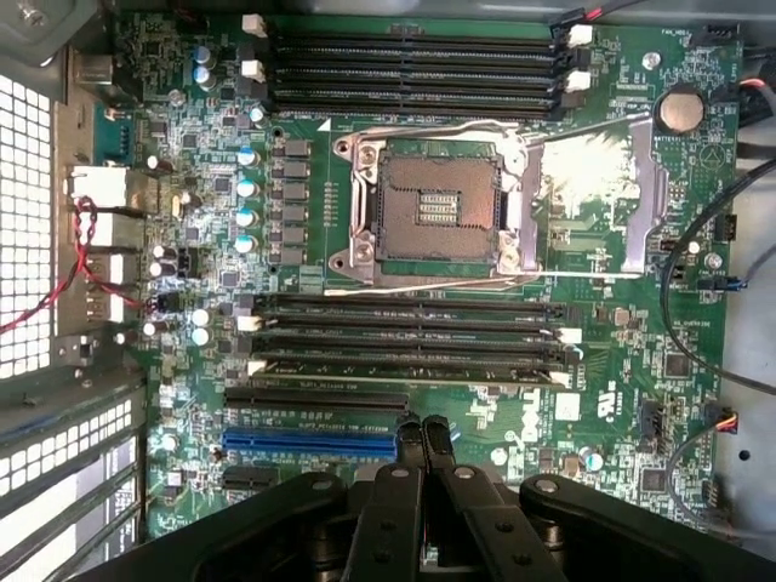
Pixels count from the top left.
Which way in the image, up or down, should the robot move the ram to put it at the CPU socket?
up
Is the CPU socket over 8.1 centimetres wide? Answer yes or no.
no
